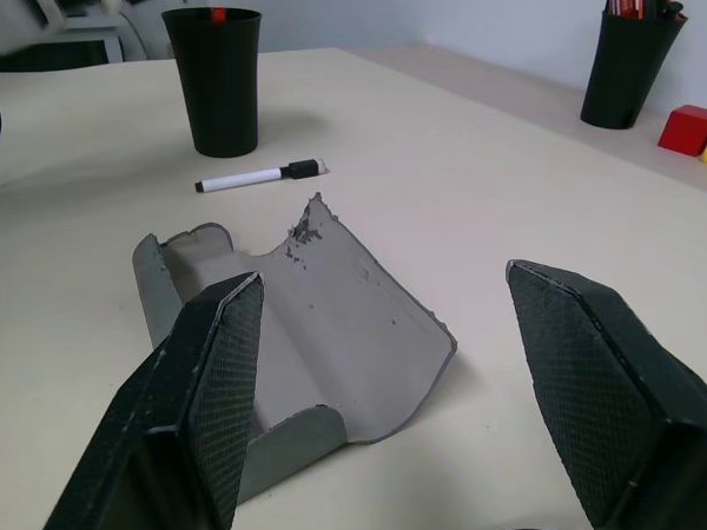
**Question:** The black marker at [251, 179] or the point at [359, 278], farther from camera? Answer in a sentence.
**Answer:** Between the black marker at [251, 179] and the point at [359, 278], the more distant from the lens is the black marker at [251, 179].

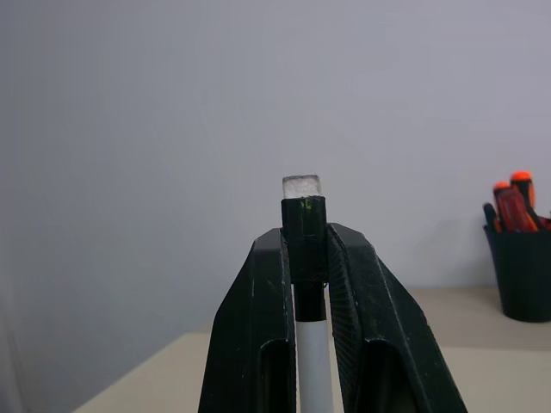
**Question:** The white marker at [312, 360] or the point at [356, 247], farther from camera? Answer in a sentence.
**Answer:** Between the white marker at [312, 360] and the point at [356, 247], the more distant from the lens is the white marker at [312, 360].

